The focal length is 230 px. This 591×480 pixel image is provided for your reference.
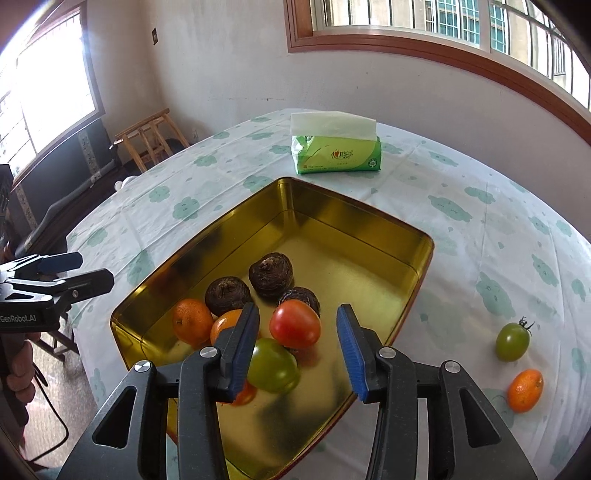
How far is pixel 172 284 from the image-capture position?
18.9 cm

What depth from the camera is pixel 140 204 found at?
34.2 cm

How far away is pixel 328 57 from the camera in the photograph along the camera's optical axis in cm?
63.7

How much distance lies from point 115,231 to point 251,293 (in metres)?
0.29

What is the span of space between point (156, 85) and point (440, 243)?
10.012 ft

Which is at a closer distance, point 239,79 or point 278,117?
point 278,117

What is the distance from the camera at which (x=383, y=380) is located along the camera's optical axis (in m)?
0.07

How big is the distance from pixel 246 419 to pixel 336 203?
0.687ft

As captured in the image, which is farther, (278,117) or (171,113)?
(171,113)

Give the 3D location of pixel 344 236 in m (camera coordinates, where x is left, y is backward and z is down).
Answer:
(-0.052, -0.242, -0.014)

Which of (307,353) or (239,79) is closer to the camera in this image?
(307,353)

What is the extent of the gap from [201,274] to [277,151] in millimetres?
297

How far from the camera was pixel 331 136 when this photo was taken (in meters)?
0.30

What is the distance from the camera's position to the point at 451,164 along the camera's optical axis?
0.35 m

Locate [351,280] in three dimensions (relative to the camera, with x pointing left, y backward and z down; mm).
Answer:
(-52, -207, 28)

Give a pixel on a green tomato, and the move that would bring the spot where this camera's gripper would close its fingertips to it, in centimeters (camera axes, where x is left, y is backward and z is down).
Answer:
[273,366], offset (1.6, -0.3, 3.8)

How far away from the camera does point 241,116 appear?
1.21 meters

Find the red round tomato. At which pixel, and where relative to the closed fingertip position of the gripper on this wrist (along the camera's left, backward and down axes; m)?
(294,323), offset (0.002, -0.004, 0.008)

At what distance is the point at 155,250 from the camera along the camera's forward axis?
0.843 ft
